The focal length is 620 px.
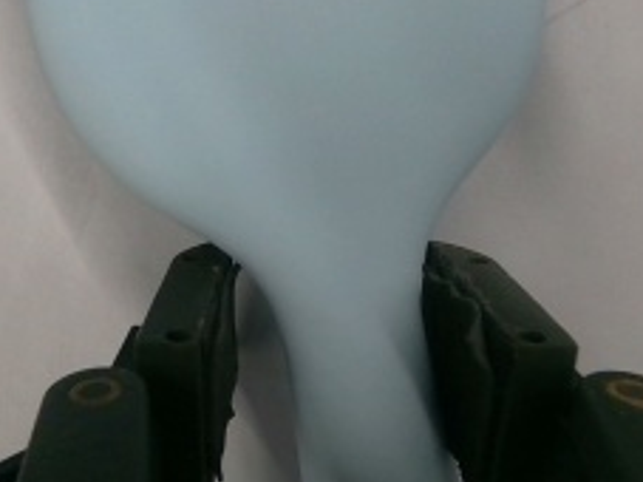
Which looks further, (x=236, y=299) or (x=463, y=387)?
(x=236, y=299)

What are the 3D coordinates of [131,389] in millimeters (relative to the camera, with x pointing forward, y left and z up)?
(65, 21, -16)

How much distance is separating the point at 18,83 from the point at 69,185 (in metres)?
0.021

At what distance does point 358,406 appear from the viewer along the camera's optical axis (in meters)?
0.079

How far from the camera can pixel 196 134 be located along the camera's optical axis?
0.229 feet

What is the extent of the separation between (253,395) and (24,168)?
5.9 centimetres

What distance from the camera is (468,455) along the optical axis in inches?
3.07

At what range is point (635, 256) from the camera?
0.391 ft

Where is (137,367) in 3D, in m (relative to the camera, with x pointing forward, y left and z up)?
(0.069, 0.021, -0.014)

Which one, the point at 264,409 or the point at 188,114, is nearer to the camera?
the point at 188,114

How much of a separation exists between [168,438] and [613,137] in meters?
0.099

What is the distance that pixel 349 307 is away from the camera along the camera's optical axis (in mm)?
79

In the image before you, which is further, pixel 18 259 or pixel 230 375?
pixel 18 259

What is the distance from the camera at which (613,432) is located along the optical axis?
62 mm

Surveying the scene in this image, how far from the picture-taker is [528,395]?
71 millimetres

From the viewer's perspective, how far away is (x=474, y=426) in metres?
0.076

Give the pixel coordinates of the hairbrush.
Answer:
(290, 94)

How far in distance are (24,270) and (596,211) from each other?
10.6cm
